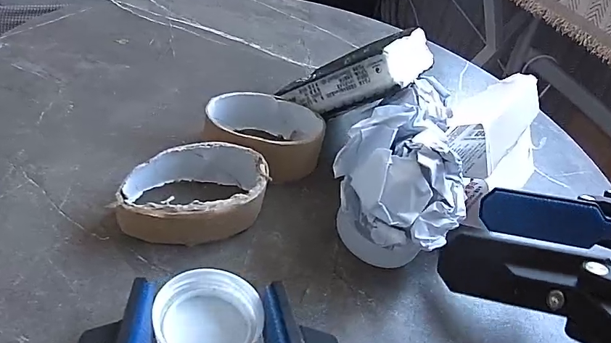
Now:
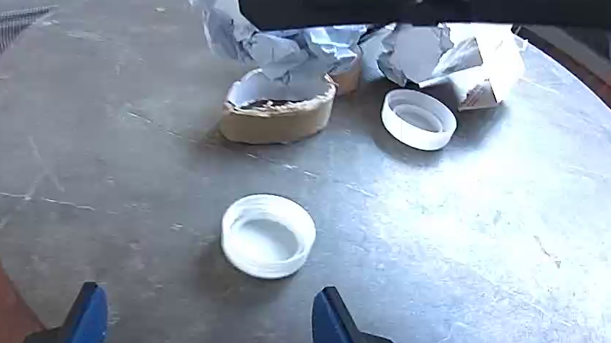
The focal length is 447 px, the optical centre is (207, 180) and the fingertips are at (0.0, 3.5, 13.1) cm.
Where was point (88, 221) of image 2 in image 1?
out of view
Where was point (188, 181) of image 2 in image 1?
[54, 282]
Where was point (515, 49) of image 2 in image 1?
[528, 146]
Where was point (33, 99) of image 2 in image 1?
out of view
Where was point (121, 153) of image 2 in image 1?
out of view
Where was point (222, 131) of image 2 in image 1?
[117, 220]
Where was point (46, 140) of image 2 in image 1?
out of view
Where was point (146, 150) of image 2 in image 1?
[26, 232]
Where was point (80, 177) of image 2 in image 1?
out of view
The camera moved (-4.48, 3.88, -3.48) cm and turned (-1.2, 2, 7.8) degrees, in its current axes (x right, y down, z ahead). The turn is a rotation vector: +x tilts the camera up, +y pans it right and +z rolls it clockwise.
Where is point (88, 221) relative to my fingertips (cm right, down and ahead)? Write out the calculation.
Match in image 1: out of view, so can't triangulate
Depth: about 15.9 cm
Right of the camera = (x - centre x) * depth / focal length = (88 - 207) * 15.9 / 447 = -4.2 cm
Down from the camera = (y - centre y) * depth / focal length = (221 - 180) * 15.9 / 447 = 1.5 cm
Offset = (right, down, depth) - fingertips = (-4.2, 1.5, 15.9) - (0.0, 3.5, 13.1) = (-4.2, -2.0, 2.8) cm
If I closed now, would that point be between the fingertips? no
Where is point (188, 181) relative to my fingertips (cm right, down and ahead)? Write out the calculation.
Match in image 1: (54, 282)
Lens distortion: small
Corrected for the turn = (54, 282) rotated by (1.2, -2, -7.8) degrees = (52, 294)
Disparity in x = 52 - 188 = -136 px
Pixels from centre = 52 - 207 = -155 px
Depth = (focal length * move right - pixels from centre * move ahead) / disparity = (447 * (-4.48) - (-155) * (-3.48)) / (-136) = (-2002.56 - 539.4) / (-136) = -2541.96 / (-136) = 18.7 cm
Right of the camera = (x - centre x) * depth / focal length = (188 - 207) * 18.7 / 447 = -0.8 cm
Down from the camera = (y - centre y) * depth / focal length = (181 - 180) * 18.7 / 447 = 0.0 cm
Offset = (right, down, depth) - fingertips = (-0.8, 0.0, 18.7) - (0.0, 3.5, 13.1) = (-0.8, -3.5, 5.6) cm
If I closed now, would that point be between the fingertips? no
